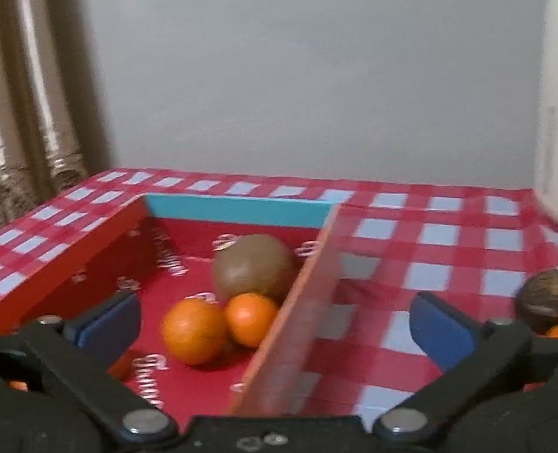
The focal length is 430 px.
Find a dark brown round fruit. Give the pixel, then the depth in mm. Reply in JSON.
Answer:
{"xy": [550, 301], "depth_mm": 212}

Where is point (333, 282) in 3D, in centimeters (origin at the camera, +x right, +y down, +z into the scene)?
(3.5, 3.7, 28.3)

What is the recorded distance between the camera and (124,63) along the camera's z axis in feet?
1.909

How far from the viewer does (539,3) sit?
0.328 meters

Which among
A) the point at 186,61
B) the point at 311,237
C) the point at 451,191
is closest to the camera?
the point at 311,237

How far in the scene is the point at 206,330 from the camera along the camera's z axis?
22.7 cm

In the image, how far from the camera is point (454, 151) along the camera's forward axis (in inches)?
17.25

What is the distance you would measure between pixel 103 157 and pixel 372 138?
0.447m

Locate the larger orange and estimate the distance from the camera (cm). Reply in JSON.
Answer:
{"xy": [194, 332], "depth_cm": 22.5}

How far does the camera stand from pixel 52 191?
65.0cm

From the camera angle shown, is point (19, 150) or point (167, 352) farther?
point (19, 150)

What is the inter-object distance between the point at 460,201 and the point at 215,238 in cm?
22.6

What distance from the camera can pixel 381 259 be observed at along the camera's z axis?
0.322 m

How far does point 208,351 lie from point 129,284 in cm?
12.2

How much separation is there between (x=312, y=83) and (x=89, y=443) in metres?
0.469

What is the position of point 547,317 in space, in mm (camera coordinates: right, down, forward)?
(150, 54, 209)

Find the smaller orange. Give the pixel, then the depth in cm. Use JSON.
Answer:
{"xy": [251, 318], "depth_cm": 23.7}

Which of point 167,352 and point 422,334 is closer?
point 422,334

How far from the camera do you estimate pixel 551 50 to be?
10.75 inches

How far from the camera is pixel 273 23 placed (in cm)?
46.2
